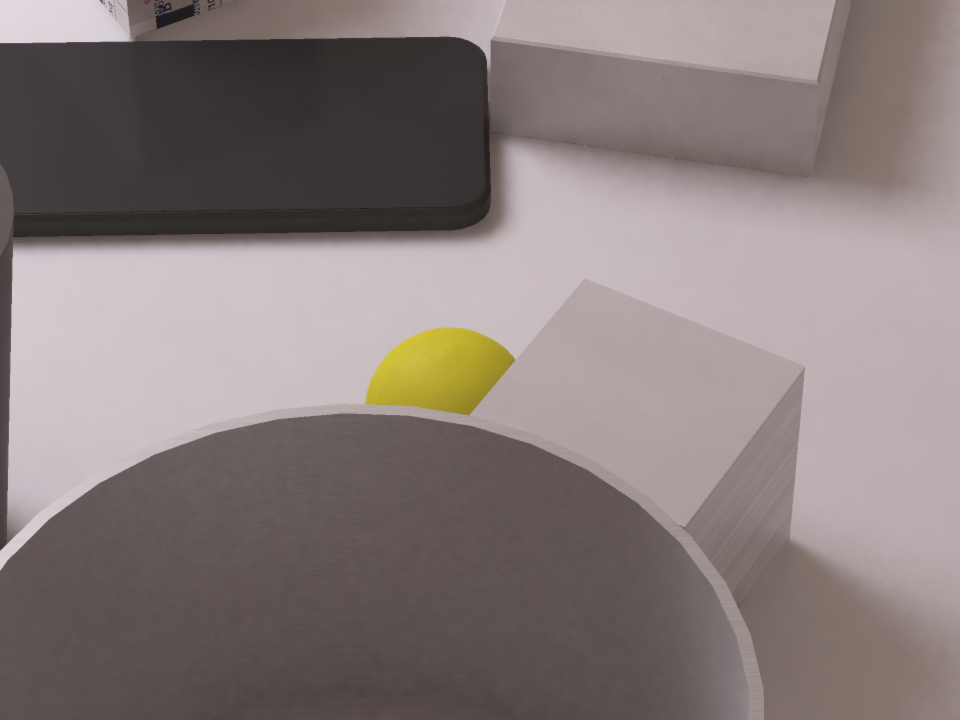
what is distance of point [137, 391] to the camera
[inches] Roughly is fine. Leave out the unit.
34
How far is point [595, 330] to point [641, 35] in inches? Roughly is fine. Leave out the unit.
6
depth of point [595, 330]
[inches] Roughly is fine. Leave out the unit.
31
Need depth of point [290, 93] from the camera. [inches] Roughly is fine. Leave out the unit.
37
what depth is point [561, 200] at
[inches] Roughly is fine. Leave out the unit.
36
